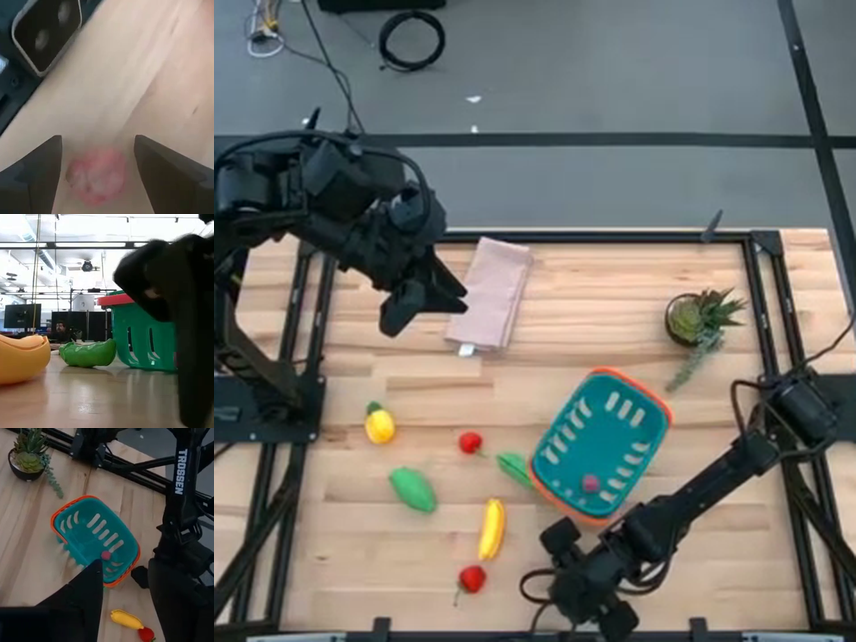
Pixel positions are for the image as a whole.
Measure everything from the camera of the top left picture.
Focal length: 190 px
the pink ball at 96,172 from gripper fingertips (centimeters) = 1.8
